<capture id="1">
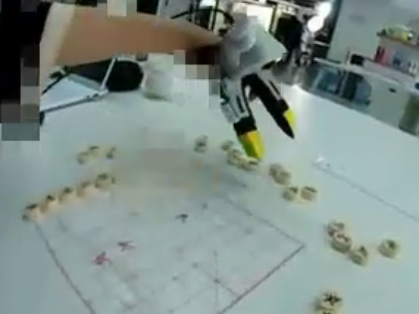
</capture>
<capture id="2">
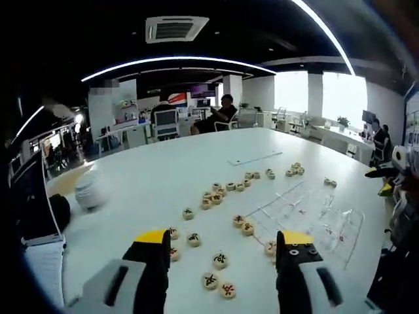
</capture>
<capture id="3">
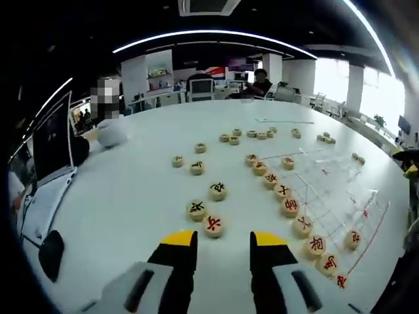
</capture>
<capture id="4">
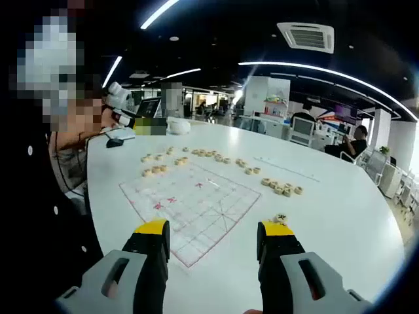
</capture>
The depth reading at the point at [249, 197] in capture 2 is 34.7 centimetres.
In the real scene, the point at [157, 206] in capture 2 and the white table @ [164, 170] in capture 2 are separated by 21.3 centimetres, point to point.
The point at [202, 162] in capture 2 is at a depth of 55.5 centimetres.
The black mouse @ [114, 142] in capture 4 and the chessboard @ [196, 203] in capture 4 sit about 56.5 centimetres from each other.
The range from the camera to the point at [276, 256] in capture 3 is 6.9 centimetres.
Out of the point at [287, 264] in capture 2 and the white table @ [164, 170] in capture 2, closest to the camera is the point at [287, 264] in capture 2.
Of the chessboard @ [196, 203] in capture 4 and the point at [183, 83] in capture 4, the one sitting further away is the point at [183, 83] in capture 4.
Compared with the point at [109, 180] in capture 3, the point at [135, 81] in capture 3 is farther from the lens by 302.5 centimetres.
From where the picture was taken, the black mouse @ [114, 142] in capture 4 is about 56.1 centimetres away.
